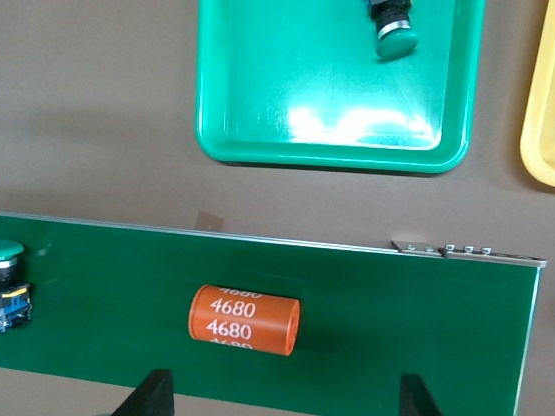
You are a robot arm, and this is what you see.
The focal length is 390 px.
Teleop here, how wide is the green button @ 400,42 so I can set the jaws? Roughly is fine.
4 centimeters

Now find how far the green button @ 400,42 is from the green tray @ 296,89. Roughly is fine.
10 centimeters

